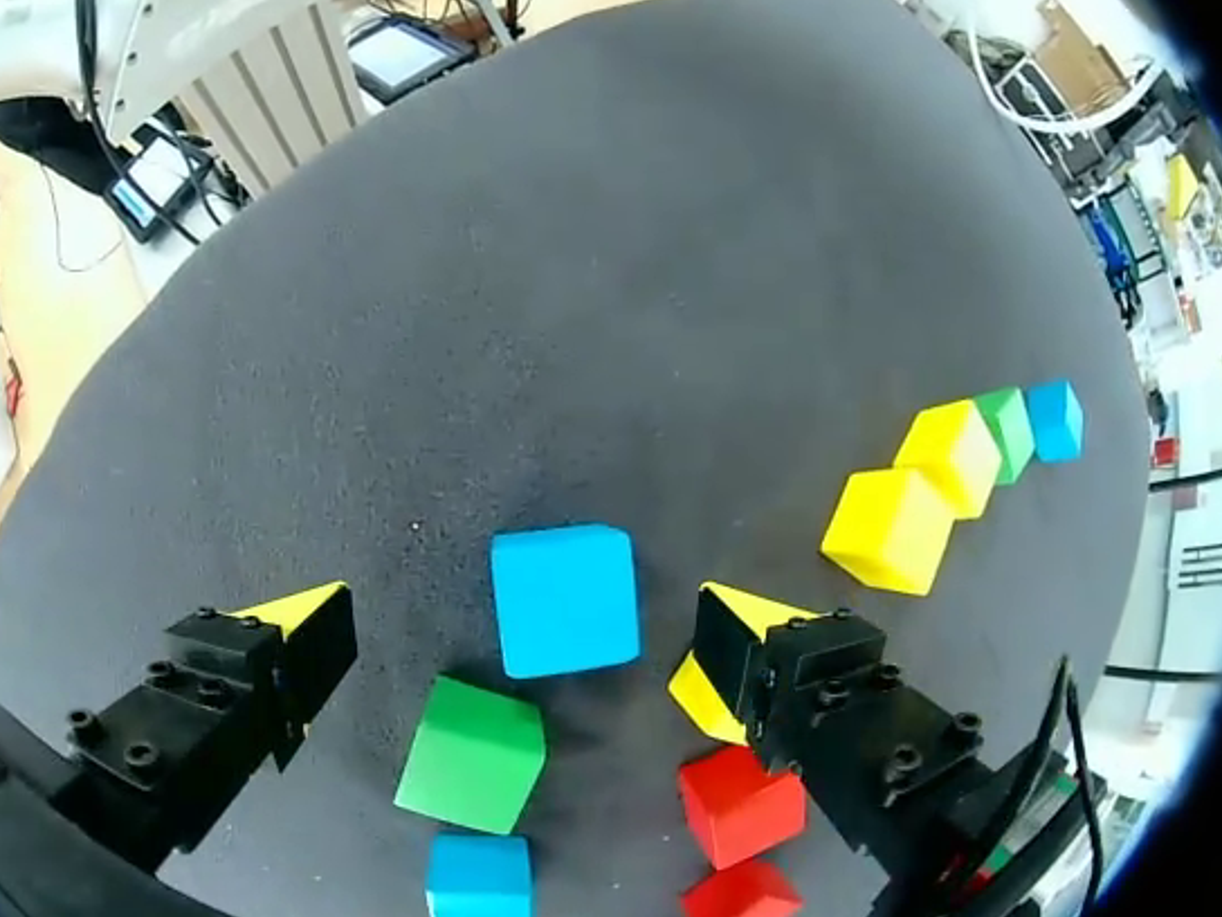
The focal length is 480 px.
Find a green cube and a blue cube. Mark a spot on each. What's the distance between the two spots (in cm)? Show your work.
Green cube: at (470, 754), depth ~ 8.6 cm
Blue cube: at (564, 598), depth ~ 9.3 cm
Difference in the image plane ~ 4.3 cm
Depth difference = 9.3 - 8.6 = 0.7 cm
Straight-line distance = sqrt(difference in the image plane**2 + depth difference**2) = sqrt(4.3**2 + 0.7**2) = 4.4 cm
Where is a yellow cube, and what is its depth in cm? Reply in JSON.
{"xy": [699, 695], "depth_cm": 10.4}
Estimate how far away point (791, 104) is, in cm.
16.1
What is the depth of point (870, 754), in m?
0.043
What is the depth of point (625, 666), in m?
0.121
